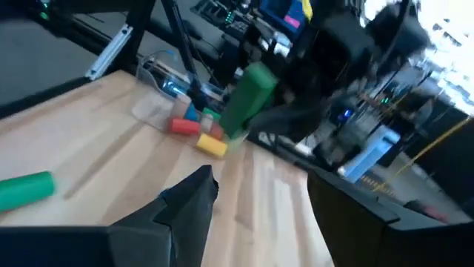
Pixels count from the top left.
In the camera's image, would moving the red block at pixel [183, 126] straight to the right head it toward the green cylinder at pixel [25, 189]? no
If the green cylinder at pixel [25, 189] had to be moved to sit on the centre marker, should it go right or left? right
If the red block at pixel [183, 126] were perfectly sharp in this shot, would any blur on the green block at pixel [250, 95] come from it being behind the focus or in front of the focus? in front of the focus
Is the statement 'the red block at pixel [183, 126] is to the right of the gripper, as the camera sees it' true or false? false
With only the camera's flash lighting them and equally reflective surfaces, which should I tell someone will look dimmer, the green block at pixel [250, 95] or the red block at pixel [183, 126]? the red block
